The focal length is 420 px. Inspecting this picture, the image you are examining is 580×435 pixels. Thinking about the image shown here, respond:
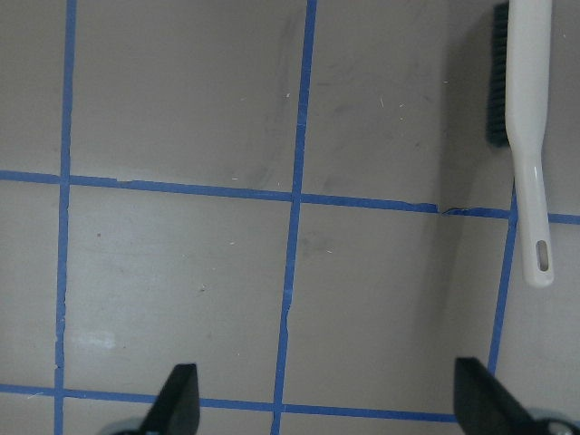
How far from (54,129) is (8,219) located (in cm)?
10.9

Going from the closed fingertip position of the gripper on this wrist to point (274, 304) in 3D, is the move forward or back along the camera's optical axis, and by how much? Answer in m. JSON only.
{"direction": "forward", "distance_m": 0.301}

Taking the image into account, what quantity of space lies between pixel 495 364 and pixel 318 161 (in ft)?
1.00

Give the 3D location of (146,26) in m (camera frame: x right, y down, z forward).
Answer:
(-0.146, -0.194, 0.422)

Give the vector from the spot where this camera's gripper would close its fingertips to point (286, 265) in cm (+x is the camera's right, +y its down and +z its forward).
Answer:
(-1.7, -0.7, 29.6)

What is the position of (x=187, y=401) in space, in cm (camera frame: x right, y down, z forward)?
(-3.3, 5.7, 13.2)

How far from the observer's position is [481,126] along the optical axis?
44.3cm

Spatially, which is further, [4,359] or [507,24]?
[4,359]

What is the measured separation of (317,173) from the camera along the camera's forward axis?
17.52 inches

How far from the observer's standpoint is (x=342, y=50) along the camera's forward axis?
430 mm

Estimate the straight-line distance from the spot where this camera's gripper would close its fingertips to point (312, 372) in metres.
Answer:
0.33

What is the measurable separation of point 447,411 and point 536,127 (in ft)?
1.06

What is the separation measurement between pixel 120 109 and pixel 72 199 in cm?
10.9

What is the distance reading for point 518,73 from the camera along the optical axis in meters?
0.39

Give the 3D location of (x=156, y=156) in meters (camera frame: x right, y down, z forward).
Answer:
(-0.140, -0.066, 0.438)

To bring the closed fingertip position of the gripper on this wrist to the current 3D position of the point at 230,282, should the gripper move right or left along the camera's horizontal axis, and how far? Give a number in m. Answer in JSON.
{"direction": "left", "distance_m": 0.078}

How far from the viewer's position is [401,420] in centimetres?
48.1

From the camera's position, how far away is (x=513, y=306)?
0.47 meters

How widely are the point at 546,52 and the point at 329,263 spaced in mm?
288

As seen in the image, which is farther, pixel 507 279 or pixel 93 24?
pixel 507 279

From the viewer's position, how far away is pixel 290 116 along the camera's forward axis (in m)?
0.44

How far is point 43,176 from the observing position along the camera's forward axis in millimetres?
438

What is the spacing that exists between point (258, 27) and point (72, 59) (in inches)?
7.54

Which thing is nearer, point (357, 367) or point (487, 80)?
point (487, 80)

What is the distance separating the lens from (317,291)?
461 mm
